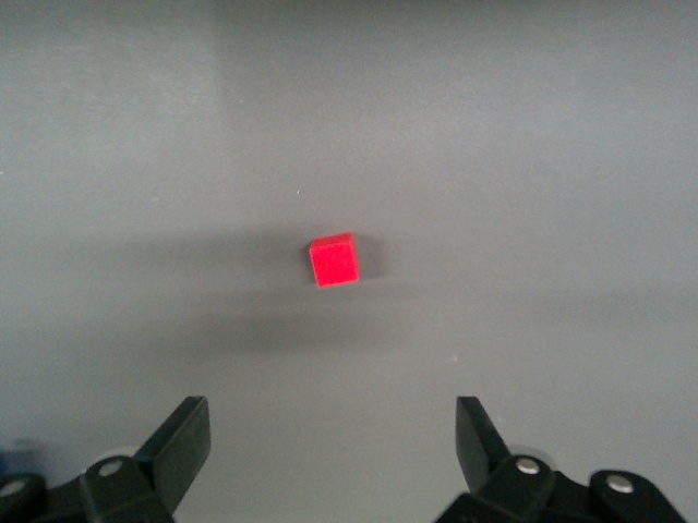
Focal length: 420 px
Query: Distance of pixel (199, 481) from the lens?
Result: 461mm
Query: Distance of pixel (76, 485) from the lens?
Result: 105mm
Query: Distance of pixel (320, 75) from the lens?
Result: 346mm
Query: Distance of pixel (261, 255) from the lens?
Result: 390mm
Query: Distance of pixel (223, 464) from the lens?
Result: 455mm
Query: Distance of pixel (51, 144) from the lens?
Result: 364mm
